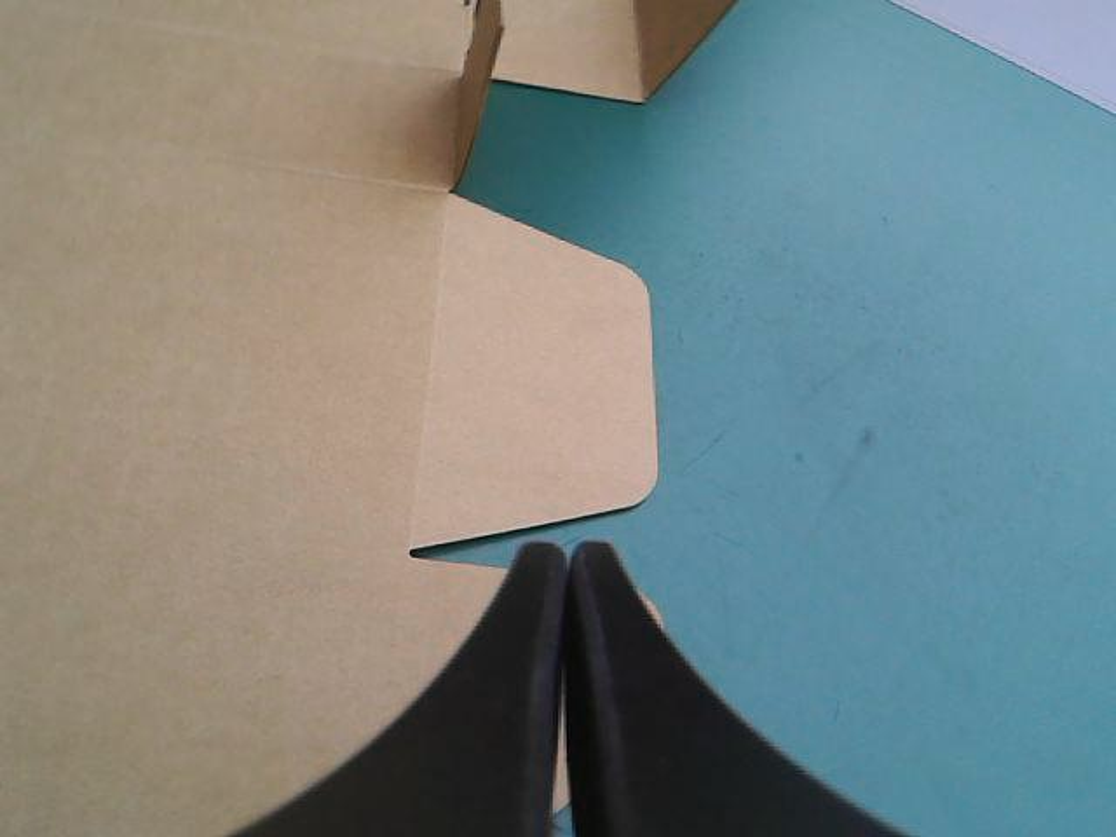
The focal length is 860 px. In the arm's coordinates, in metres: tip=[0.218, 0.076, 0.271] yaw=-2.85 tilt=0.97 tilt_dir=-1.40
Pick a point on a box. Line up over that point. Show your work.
Box: at (229, 347)
Going straight down, the gripper lands at: (447, 809)
Offset right in the picture: about -0.105 m
Offset up in the picture: about 0.166 m
Picture right, in the arm's axes = (cos(yaw), sin(yaw)) = (cos(-2.85), sin(-2.85)) = (-0.958, -0.287)
Picture up, in the arm's axes = (-sin(yaw), cos(yaw)) = (0.287, -0.958)
Move = offset right * picture right + offset up * picture up = -0.105 * (-0.958, -0.287) + 0.166 * (0.287, -0.958) = (0.148, -0.129) m
New position = tip + move = (0.218, 0.076) + (0.148, -0.129) = (0.366, -0.053) m
Length of the move = sqrt(0.148^2 + (-0.129)^2) = 0.196 m
Lined up already (within 0.02 m)? 0.196 >= 0.02, so no
